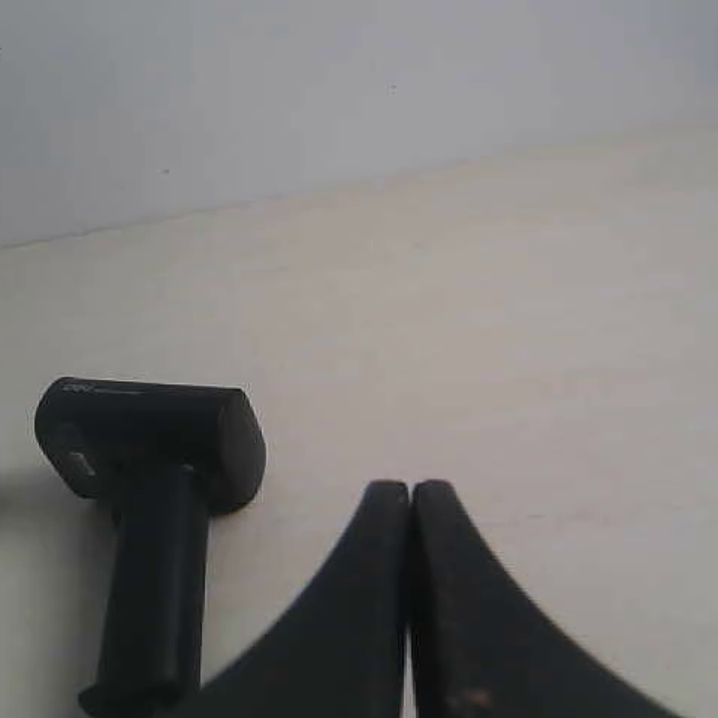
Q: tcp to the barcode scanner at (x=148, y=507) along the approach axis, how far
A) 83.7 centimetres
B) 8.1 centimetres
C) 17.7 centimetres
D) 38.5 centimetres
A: C
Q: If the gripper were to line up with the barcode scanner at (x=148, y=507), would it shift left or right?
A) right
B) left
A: B
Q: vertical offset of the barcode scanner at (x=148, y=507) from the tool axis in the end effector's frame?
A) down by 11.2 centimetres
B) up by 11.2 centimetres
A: A
